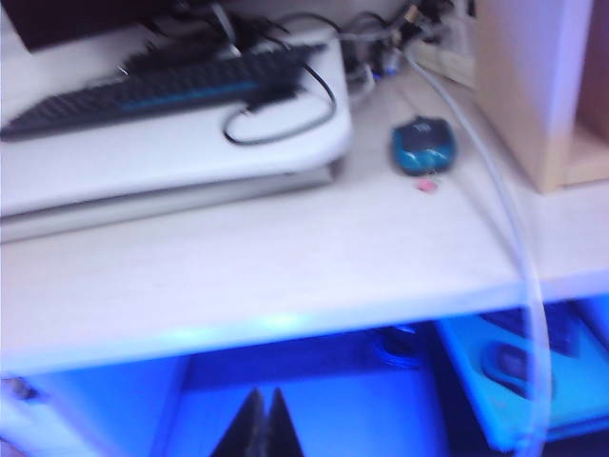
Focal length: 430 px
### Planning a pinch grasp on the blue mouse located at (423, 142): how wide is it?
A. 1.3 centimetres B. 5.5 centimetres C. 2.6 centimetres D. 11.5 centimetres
B

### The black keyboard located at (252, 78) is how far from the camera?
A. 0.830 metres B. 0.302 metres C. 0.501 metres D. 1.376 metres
C

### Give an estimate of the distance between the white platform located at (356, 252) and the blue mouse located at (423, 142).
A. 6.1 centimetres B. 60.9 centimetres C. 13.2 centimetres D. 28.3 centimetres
C

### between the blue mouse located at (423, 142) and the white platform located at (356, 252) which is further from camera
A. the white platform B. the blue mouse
B

